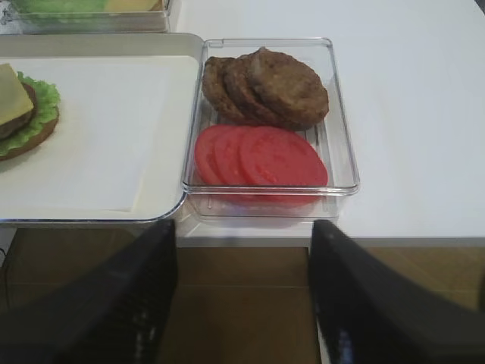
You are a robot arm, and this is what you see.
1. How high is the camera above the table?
27.4 centimeters
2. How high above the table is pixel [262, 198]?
3.1 centimeters
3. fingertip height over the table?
16.1 centimeters
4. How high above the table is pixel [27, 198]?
0.0 centimeters
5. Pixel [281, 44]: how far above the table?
4.6 centimeters
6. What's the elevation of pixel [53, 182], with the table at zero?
0.0 centimeters
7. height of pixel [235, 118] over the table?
3.4 centimeters
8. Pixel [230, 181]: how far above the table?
3.6 centimeters
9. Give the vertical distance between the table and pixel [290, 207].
1.8 centimeters
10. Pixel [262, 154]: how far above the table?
3.3 centimeters
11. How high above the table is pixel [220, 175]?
3.6 centimeters
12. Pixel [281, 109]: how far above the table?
4.6 centimeters
